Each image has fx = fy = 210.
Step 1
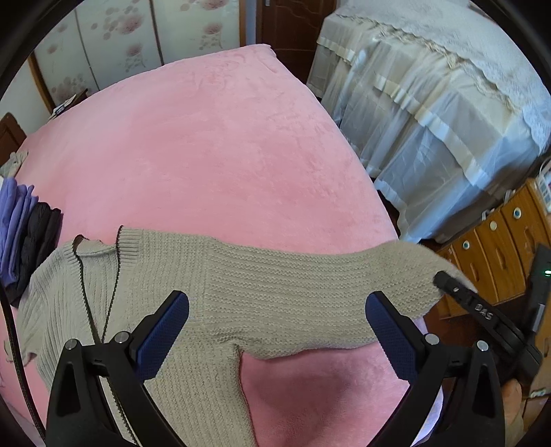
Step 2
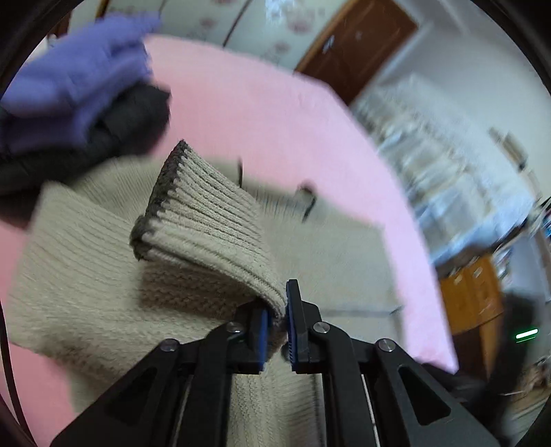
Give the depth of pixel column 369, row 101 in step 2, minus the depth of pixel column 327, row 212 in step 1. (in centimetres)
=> 105.7
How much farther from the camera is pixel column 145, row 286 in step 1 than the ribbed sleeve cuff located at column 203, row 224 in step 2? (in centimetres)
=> 19.2
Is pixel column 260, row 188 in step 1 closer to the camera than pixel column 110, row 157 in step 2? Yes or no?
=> no
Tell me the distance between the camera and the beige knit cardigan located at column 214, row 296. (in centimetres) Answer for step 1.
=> 28.1
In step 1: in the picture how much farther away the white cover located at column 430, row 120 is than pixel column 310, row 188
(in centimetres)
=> 15.4
